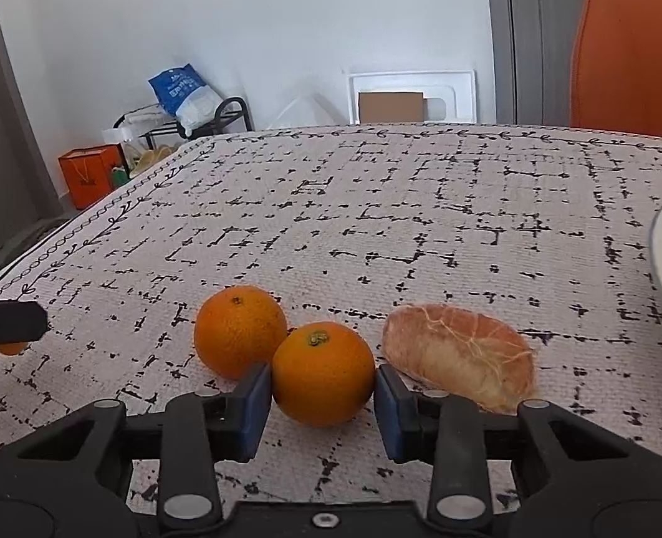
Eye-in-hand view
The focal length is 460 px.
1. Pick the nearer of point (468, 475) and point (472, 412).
Point (468, 475)
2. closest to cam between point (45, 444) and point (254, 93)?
Point (45, 444)
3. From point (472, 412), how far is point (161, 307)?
Approx. 8.1 inches
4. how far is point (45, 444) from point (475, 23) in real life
Approx. 65.1 inches
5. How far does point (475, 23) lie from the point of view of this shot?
Approx. 53.9 inches
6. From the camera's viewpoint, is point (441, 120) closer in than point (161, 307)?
No
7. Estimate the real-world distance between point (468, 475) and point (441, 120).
Approx. 65.6 inches
